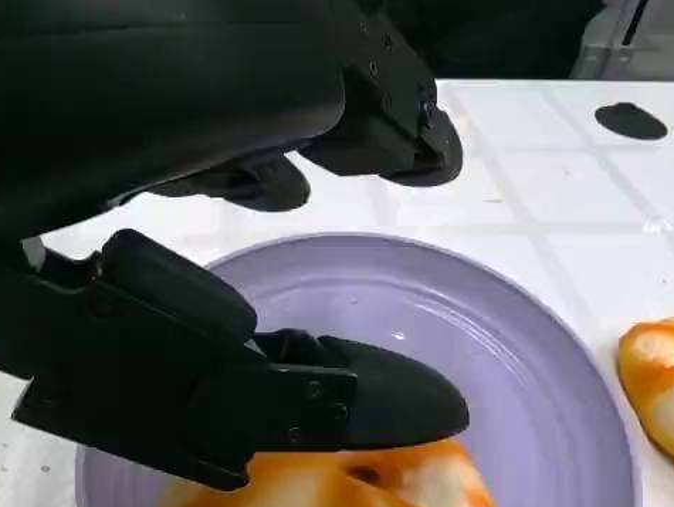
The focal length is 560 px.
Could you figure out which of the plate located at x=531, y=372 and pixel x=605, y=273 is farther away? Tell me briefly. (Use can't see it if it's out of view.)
Pixel x=605, y=273 sits farther back.
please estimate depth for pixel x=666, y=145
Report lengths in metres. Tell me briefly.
Roughly 0.429 metres from the viewpoint.
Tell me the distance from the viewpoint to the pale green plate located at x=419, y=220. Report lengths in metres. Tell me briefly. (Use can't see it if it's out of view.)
can't see it
